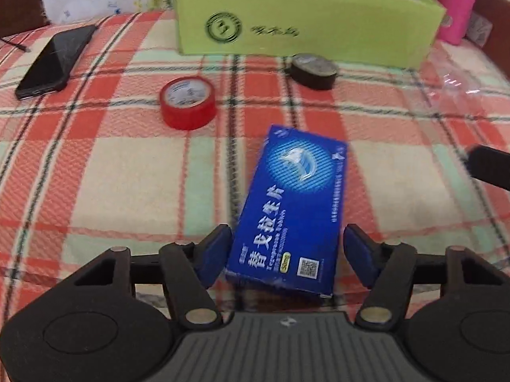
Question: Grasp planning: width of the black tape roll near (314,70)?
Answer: 4 centimeters

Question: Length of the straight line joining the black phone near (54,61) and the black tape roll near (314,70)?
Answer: 29 centimeters

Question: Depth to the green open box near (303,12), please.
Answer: 26 centimeters

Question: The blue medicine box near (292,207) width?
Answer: 5 centimeters

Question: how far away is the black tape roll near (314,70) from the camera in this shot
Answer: 26 centimeters

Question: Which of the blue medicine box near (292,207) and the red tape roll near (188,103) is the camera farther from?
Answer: the red tape roll

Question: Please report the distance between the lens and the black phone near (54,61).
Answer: 25 centimeters

